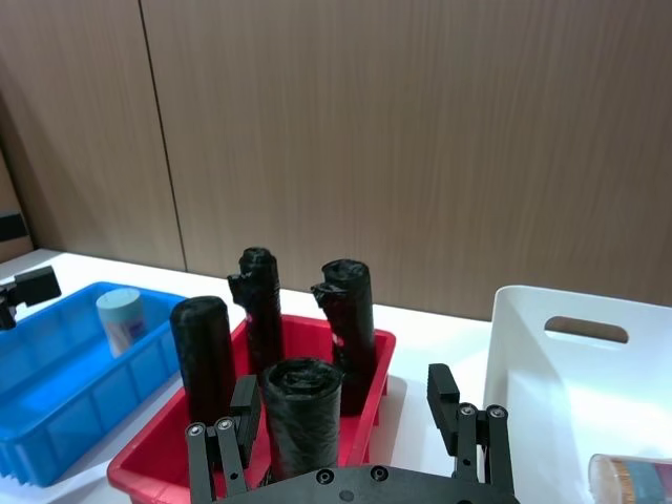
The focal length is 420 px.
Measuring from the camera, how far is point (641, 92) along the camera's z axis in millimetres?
442

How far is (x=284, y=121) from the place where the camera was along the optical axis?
0.592m

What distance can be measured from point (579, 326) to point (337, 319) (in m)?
0.368

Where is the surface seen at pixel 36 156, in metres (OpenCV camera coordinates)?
(-0.564, -0.181, 0.776)

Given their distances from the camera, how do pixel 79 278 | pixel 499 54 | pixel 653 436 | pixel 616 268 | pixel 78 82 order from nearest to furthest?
pixel 653 436 < pixel 499 54 < pixel 616 268 < pixel 78 82 < pixel 79 278

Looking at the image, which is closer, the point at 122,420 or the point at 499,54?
the point at 122,420

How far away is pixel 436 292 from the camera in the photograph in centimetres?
61.4

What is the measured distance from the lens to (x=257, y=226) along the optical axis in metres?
0.675

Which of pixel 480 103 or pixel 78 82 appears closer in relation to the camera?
pixel 480 103

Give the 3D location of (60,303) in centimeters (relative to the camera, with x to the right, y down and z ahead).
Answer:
(-34.6, 6.5, 51.8)

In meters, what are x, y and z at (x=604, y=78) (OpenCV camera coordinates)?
(0.295, -0.191, 0.448)

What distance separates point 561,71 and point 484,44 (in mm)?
90

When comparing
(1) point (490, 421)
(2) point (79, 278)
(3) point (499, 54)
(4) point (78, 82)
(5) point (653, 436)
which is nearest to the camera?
(1) point (490, 421)

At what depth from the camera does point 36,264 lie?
0.804 m

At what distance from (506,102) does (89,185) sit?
716mm

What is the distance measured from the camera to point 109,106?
680 millimetres

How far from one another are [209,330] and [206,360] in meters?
0.027

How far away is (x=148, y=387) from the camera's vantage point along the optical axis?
462mm

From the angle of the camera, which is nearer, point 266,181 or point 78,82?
point 266,181

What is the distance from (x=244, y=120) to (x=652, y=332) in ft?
1.866

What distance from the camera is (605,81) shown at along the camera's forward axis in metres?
0.448

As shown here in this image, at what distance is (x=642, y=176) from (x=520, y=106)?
0.524ft

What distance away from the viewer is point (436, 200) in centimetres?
56.1
